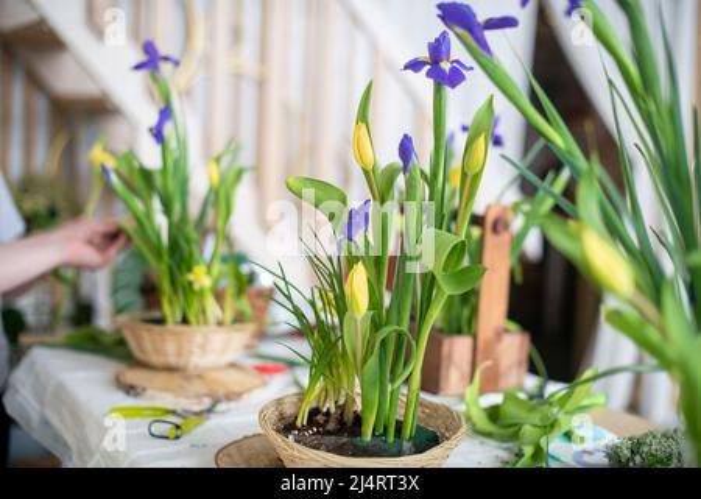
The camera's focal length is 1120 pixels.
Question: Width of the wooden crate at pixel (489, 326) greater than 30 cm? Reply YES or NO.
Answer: NO

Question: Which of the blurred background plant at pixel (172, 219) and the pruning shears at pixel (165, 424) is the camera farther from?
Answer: The blurred background plant, by depth.

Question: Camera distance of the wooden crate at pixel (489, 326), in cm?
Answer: Roughly 192.3 cm.

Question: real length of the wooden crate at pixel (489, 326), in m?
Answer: 0.330 m or so.

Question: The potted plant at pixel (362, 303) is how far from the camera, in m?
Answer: That's 1.319 m.

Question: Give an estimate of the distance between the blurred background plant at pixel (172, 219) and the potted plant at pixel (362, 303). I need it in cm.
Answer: Roughly 76.7 cm.

